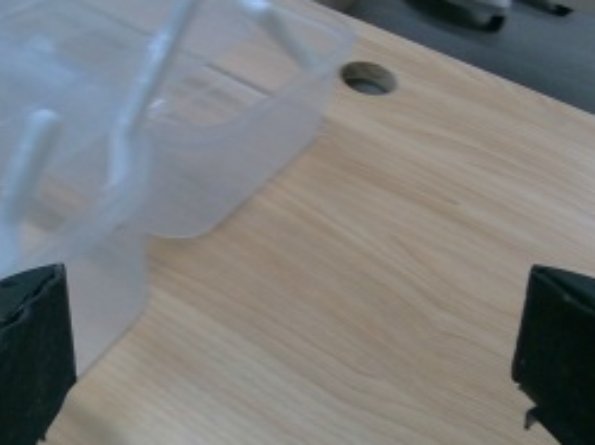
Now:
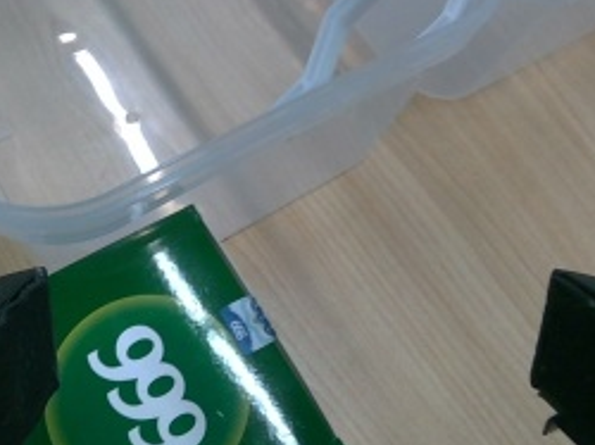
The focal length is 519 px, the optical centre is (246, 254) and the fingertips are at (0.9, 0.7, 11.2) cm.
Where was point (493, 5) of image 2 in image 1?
[145, 164]
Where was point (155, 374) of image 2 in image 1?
out of view
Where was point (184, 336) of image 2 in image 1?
out of view
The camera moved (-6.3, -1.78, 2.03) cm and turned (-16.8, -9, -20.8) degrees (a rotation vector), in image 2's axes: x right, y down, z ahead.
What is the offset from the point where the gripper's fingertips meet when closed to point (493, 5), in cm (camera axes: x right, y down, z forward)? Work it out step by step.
Same point in image 1: (145, 164)
Lens distortion: small
Without the rotation = (145, 164) rotated by (16.8, 9, 20.8) degrees = (291, -20)
Disparity in x = 291 - 493 = -202 px
Pixels from centre = 291 - 246 = 45 px
Depth = (focal length * move right - pixels from centre * move ahead) / disparity = (519 * (-6.3) - 45 * 2.03) / (-202) = (-3269.7 - 91.35) / (-202) = -3361.05 / (-202) = 16.6 cm
Right of the camera = (x - centre x) * depth / focal length = (493 - 246) * 16.6 / 519 = 7.9 cm
Down from the camera = (y - centre y) * depth / focal length = (5 - 254) * 16.6 / 519 = -8.0 cm
From the fingertips = (right, down, depth) - fingertips = (7.9, -8.0, 16.6) - (0.9, 0.7, 11.2) = (7.0, -8.7, 5.4) cm
Between the fingers? no
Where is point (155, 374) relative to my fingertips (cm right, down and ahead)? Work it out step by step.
Same point in image 1: out of view, so can't triangulate
Depth: about 14.0 cm
Right of the camera = (x - centre x) * depth / focal length = (155 - 246) * 14.0 / 519 = -2.5 cm
Down from the camera = (y - centre y) * depth / focal length = (374 - 254) * 14.0 / 519 = 3.2 cm
From the fingertips = (right, down, depth) - fingertips = (-2.5, 3.2, 14.0) - (0.9, 0.7, 11.2) = (-3.4, 2.5, 2.8) cm
Between the fingers? no
